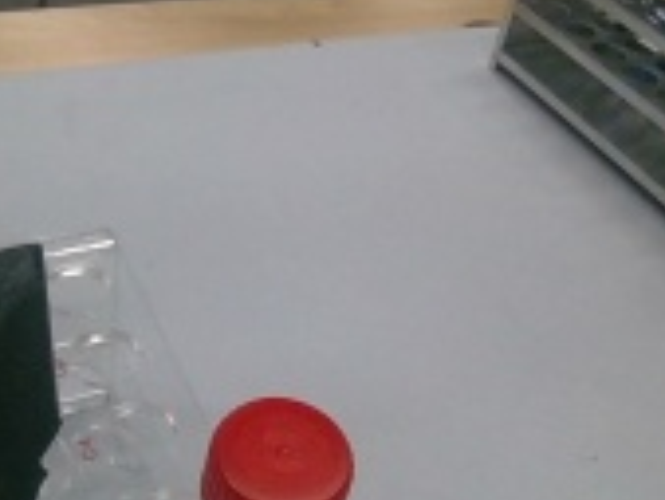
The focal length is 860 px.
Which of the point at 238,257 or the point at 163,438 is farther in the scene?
the point at 238,257

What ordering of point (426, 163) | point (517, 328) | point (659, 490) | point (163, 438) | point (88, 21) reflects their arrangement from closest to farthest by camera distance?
point (163, 438), point (659, 490), point (517, 328), point (426, 163), point (88, 21)

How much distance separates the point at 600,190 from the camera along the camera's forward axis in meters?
0.419

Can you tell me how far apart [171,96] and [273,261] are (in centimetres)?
12.5

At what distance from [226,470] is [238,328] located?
0.195 metres

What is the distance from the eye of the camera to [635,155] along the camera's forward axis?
1.372ft

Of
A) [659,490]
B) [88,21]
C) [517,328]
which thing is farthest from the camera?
[88,21]

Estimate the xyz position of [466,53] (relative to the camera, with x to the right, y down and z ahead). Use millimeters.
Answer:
(77, -114, 505)

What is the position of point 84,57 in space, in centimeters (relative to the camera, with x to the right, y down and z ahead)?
(-13.6, -10.6, 46.7)

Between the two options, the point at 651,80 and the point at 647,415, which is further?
the point at 651,80

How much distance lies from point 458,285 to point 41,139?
19.2cm

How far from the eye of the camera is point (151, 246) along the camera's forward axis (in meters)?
0.336

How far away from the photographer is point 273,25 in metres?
0.530

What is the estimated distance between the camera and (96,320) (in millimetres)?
209

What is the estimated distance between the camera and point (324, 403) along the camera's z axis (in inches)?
11.45

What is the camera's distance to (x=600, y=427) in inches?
11.99

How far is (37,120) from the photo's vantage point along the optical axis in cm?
38.5

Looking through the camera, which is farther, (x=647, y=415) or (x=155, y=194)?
(x=155, y=194)

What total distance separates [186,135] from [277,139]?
4.2 centimetres

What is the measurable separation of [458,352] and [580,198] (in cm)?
13.2

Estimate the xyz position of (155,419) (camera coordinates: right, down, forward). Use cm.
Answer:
(-4.0, 3.8, 19.1)

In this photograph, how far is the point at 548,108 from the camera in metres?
0.471

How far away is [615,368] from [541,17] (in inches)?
8.20
